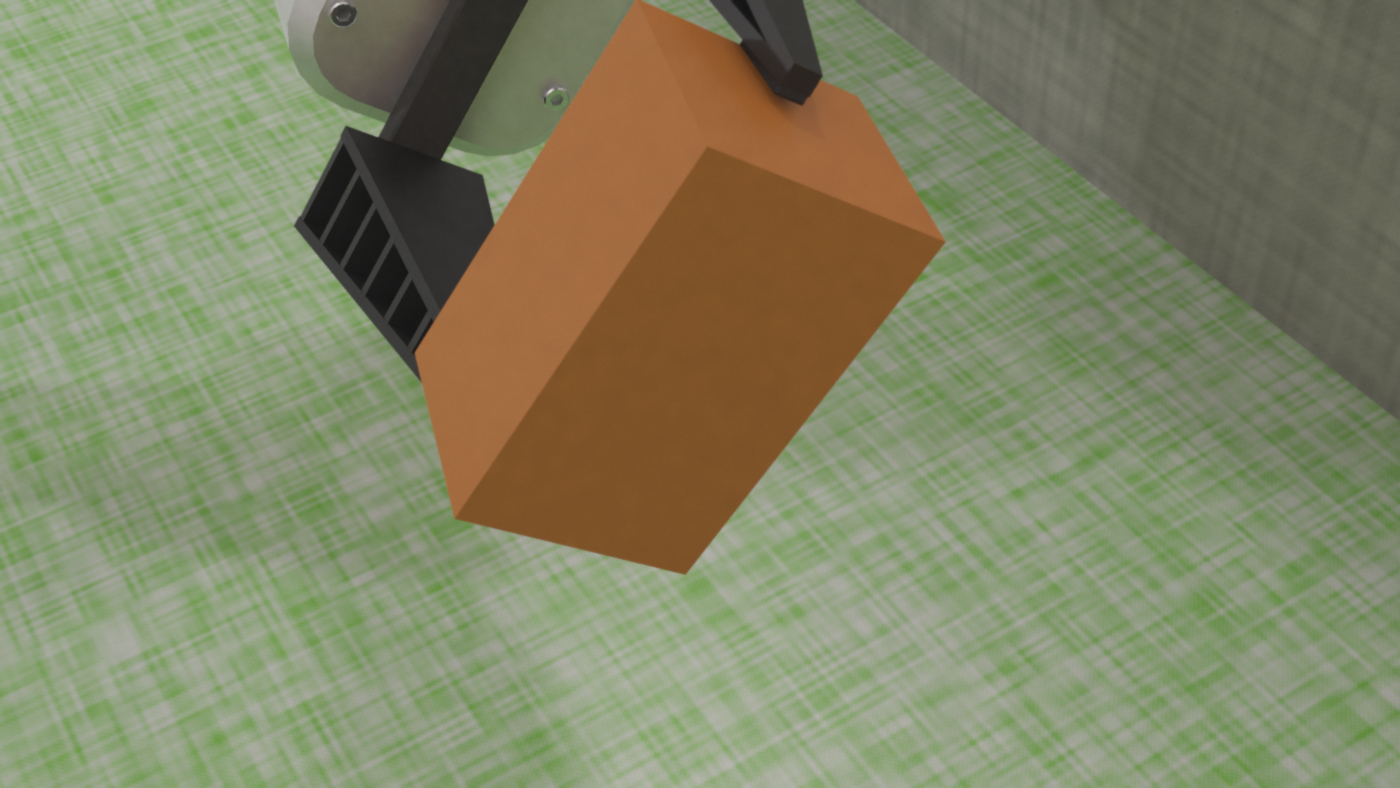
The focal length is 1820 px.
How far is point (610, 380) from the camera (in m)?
0.234
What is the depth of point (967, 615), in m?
0.464
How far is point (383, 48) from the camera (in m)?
0.331
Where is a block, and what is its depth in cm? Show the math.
Location: (666, 298)
Endpoints: (530, 536), (800, 105)
Apparent size = √((800 − 530)² + (536 − 105)²) = 509 px
True size ≈ 6.9 cm
Depth = focal length × true size ÷ apparent size = 1820 × 6.9 ÷ 509 = 24.7 cm
